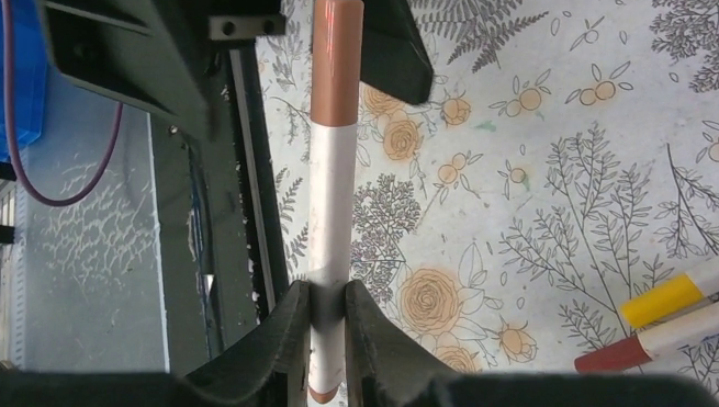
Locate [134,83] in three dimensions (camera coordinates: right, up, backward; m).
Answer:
(-0.071, 0.038, -0.147)

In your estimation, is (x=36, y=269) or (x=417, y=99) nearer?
(x=417, y=99)

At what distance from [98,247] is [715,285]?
55.5cm

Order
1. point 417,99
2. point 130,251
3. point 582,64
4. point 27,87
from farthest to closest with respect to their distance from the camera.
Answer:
point 27,87 > point 130,251 > point 582,64 > point 417,99

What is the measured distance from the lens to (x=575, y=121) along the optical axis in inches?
10.10

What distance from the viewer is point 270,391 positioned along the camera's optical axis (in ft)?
0.215

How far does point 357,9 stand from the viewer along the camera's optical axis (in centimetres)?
11.7

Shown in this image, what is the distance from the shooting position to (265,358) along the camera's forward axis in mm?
82

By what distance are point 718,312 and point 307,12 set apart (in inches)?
13.13

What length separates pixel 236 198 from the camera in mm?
401

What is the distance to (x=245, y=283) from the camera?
37.7 cm

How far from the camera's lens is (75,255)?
22.06 inches

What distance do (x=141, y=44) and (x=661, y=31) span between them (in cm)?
23.7

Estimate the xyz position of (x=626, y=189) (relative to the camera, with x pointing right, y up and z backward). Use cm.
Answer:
(12.8, 0.7, -23.7)

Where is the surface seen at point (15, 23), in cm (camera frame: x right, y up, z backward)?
(-51.3, 26.9, -68.7)

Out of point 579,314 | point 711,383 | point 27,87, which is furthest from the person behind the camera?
point 27,87

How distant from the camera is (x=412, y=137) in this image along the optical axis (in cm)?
31.2

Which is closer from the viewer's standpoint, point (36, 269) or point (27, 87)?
point (36, 269)

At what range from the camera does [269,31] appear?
217 millimetres

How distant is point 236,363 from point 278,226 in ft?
0.967

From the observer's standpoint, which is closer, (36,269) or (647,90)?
(647,90)

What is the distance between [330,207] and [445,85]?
0.656ft

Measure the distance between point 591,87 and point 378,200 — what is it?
13.7cm
